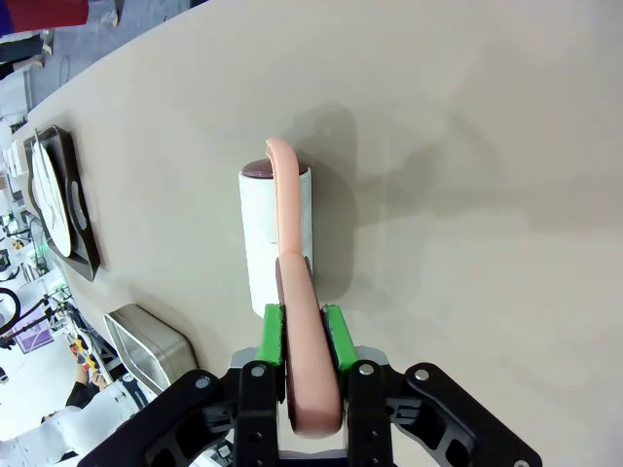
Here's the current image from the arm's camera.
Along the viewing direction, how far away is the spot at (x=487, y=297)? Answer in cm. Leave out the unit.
19.1
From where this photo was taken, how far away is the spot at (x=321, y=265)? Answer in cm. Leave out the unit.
25.5
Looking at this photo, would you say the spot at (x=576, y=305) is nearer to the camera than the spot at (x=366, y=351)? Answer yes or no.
no
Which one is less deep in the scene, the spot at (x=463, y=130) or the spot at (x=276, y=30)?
spot at (x=463, y=130)
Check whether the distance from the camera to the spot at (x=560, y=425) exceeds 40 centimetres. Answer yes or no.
no
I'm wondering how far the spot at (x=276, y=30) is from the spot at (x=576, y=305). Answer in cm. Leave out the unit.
25.0
